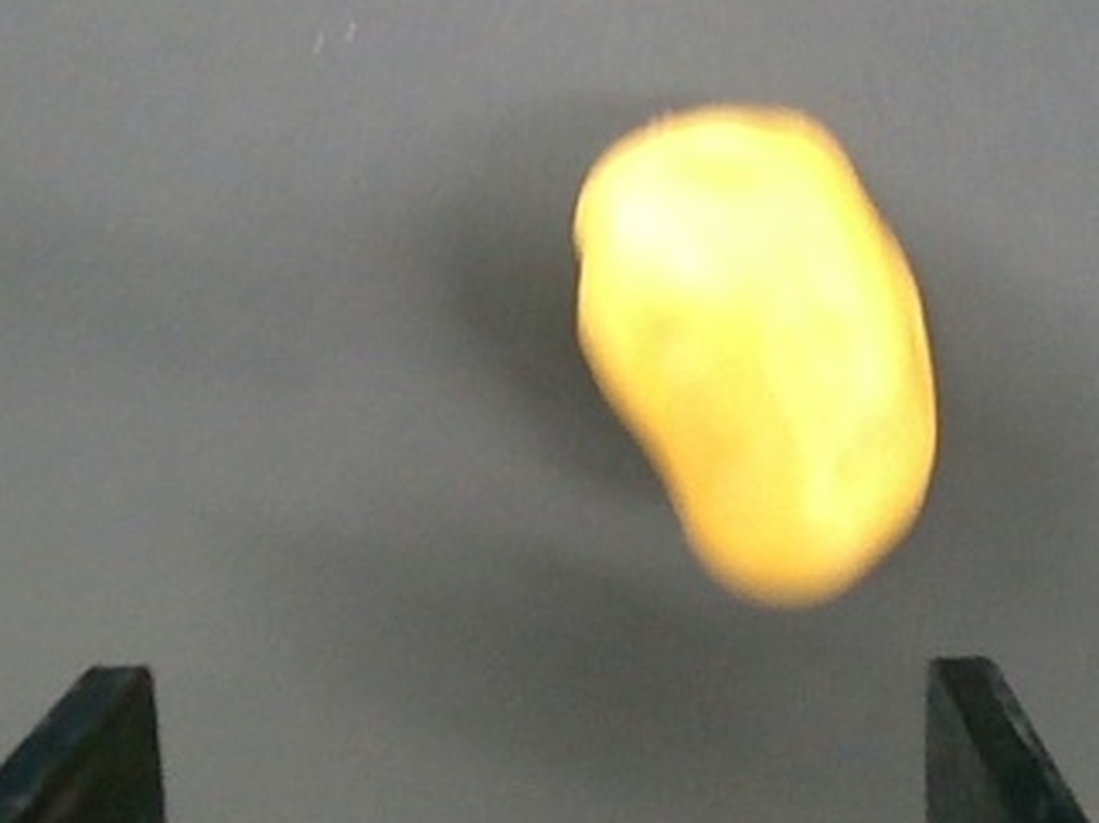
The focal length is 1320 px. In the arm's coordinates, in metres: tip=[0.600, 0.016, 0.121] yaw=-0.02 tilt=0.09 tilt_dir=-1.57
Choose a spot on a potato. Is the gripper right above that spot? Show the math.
Potato: at (757, 348)
Going straight down, the gripper lands at: (580, 440)
Error right in the picture ≈ 0.032 m
Error up in the picture ≈ 0.035 m
Picture right, in the arm's axes = (cos(yaw), sin(yaw)) = (cos(-0.02), sin(-0.02)) = (1.000, -0.020)
Picture up, in the arm's axes = (-sin(yaw), cos(yaw)) = (0.020, 1.000)
Move = error right × picture right + error up × picture up = 0.032 × (1.000, -0.020) + 0.035 × (0.020, 1.000) = (0.033, 0.034) m
Goal = tip + move = (0.600, 0.016) + (0.033, 0.034) = (0.633, 0.050) m
Distance to move = √(0.033² + 0.034²) = 0.047 m
Lined up (within 0.02 m)? 0.047 ≥ 0.02, so no
